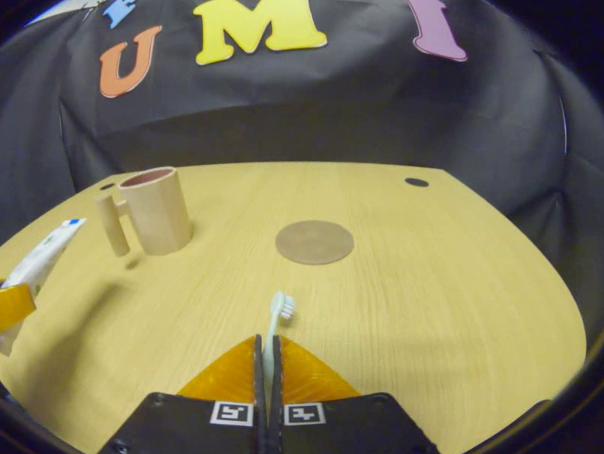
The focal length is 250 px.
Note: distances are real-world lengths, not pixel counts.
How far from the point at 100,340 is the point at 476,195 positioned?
658mm

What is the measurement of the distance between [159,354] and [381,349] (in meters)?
0.174

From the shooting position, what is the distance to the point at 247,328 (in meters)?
0.173

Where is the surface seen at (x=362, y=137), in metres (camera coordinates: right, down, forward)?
(0.159, -0.259, 0.565)

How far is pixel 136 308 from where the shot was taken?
180mm

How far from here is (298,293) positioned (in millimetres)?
210

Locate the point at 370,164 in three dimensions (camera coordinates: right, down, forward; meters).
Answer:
(0.182, -0.183, 0.596)

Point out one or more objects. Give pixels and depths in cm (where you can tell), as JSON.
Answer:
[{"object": "pale slim toothbrush", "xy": [275, 322]}, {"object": "cup", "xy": [156, 209], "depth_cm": 23.0}]

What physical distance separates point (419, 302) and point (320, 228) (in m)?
0.164

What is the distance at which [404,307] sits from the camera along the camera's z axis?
0.191 meters

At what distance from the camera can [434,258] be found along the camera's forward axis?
248 millimetres

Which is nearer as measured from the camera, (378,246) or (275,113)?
(378,246)

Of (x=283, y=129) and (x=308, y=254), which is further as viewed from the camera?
(x=283, y=129)

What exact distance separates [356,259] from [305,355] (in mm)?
154

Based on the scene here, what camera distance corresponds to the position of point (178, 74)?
19.70 inches

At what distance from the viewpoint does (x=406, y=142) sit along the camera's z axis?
0.550m

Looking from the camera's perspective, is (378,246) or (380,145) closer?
(378,246)

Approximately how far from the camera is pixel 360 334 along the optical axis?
0.169 metres
